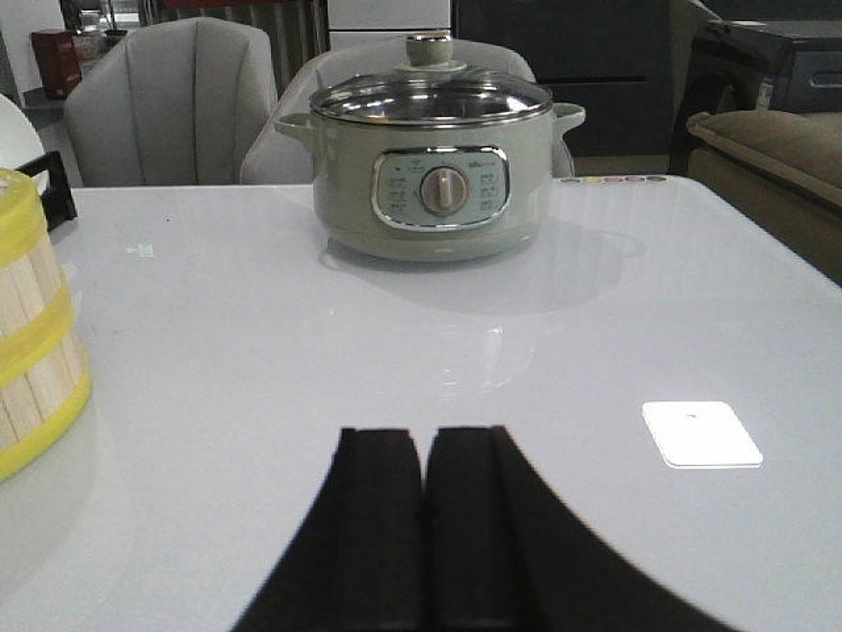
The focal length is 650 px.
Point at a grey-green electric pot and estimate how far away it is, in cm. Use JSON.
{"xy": [430, 150], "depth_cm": 55.0}
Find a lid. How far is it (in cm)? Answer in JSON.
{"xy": [434, 91], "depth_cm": 61.2}
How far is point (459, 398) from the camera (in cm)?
43.5
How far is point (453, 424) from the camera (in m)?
0.41
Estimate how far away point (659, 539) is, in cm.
32.7
